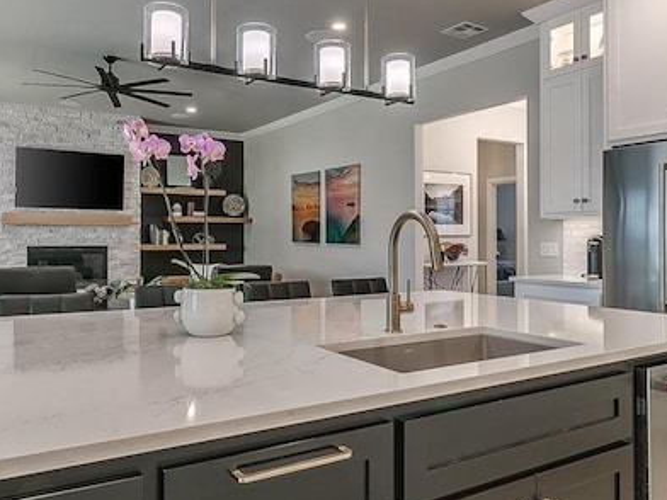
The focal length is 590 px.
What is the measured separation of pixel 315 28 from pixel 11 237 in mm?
5069

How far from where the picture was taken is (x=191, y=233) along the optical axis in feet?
31.0

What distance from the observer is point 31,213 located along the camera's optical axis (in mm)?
7332

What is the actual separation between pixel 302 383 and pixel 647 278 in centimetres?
273

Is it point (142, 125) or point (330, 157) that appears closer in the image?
point (142, 125)

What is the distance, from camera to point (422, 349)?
188 cm

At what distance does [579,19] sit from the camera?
404 centimetres

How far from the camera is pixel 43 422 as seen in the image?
2.99ft

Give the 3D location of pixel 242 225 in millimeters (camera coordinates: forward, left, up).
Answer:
(9760, 1544, 421)

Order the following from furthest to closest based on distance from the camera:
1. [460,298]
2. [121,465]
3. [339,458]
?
[460,298], [339,458], [121,465]

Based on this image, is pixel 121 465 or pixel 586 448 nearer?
pixel 121 465

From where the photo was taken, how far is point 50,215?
7484mm

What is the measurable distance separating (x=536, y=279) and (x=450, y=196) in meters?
3.06

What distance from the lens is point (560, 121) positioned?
4183 mm

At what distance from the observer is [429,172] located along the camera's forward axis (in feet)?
23.0

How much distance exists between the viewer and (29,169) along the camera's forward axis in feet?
24.0

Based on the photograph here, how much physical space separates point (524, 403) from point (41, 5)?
4.30m

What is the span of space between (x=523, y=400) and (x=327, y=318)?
880 millimetres

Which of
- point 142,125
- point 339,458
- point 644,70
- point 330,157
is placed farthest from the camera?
point 330,157

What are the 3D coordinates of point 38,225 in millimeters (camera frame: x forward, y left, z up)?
(7401, 3854, 325)

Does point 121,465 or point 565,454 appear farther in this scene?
point 565,454

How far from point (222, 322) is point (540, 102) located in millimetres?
3555

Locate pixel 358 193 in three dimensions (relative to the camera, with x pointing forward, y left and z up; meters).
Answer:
(6.82, -0.28, 0.67)
